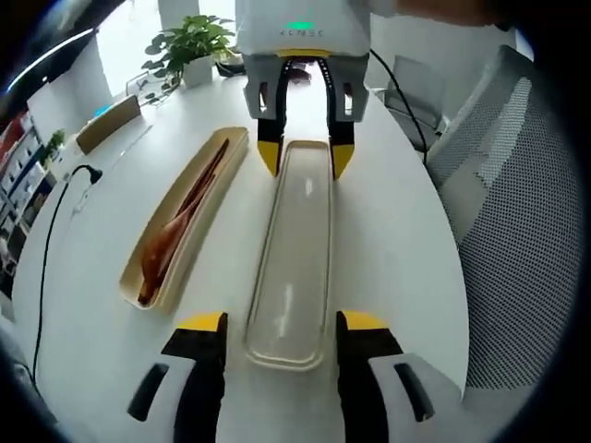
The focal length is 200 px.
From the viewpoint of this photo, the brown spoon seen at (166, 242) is 14.6cm away.
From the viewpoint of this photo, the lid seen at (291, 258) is 15.0cm away.
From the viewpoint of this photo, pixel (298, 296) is 13.2cm away.
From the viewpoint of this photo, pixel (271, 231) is 16.5cm away.
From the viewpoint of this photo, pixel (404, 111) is 112.3cm away.
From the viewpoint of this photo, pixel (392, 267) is 13.9cm away.
